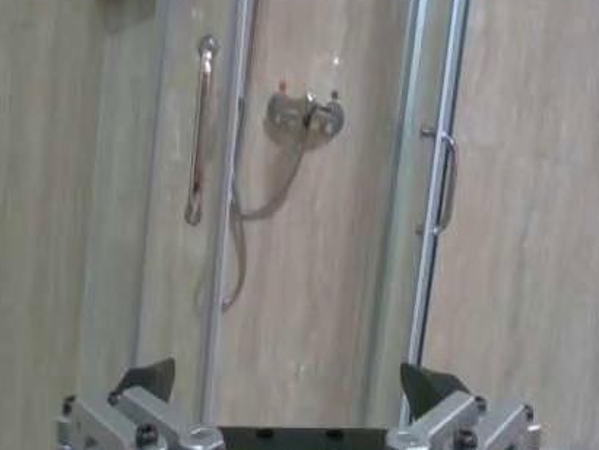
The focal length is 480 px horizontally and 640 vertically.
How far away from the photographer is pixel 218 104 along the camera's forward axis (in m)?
0.529

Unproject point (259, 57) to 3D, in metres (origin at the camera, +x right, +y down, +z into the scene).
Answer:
(-0.108, -0.338, 1.268)

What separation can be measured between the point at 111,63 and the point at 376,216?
776 mm

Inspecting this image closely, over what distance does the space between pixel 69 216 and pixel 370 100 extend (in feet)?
2.618

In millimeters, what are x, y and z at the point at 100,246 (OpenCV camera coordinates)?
(-540, 42, 1257)

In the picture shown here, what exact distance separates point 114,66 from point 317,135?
0.562m

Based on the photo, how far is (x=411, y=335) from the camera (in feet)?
3.103

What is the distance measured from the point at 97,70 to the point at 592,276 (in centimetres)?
139.4

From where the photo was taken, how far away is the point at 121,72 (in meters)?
1.240

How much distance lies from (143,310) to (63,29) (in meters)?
0.651

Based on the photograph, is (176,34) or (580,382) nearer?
(176,34)

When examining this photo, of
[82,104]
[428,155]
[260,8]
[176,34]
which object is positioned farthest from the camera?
[260,8]

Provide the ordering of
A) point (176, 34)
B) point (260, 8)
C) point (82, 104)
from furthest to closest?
point (260, 8) → point (82, 104) → point (176, 34)

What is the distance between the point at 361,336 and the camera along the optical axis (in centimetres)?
131.5

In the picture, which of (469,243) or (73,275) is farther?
(469,243)

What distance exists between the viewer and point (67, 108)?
100.3 cm

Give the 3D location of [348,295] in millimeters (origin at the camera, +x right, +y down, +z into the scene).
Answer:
(132, 143, 1316)

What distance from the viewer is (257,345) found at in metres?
1.304

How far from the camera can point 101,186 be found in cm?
125.0

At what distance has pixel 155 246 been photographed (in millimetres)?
514

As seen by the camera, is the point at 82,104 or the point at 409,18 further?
the point at 409,18

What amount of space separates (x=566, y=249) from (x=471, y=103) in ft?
1.321

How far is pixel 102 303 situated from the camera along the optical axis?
1.266 m
